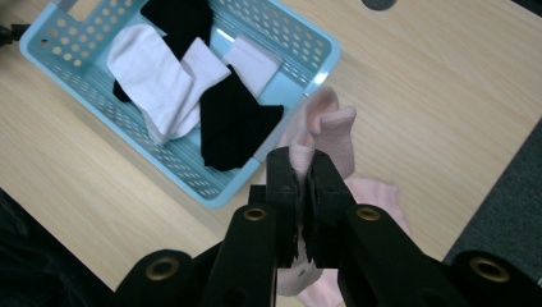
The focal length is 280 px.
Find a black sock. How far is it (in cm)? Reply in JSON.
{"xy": [239, 122], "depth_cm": 34.0}
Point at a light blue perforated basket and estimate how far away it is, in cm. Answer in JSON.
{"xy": [64, 42], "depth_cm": 33.4}
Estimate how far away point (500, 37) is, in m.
0.350
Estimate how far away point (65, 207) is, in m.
0.361
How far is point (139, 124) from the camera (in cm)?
35.5
